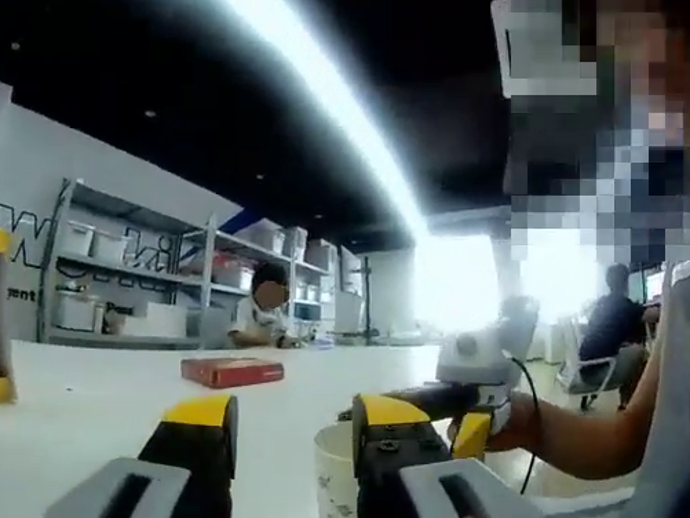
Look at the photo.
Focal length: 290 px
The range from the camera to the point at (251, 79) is 7 ft.
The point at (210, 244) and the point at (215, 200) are 4 ft apart.
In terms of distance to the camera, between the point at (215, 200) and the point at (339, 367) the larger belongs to the point at (215, 200).
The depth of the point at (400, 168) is 11 ft.
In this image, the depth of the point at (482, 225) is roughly 15 ft.
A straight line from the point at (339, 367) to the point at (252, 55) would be 7 ft long.
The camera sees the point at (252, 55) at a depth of 6 ft.
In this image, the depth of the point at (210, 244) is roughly 9 ft.
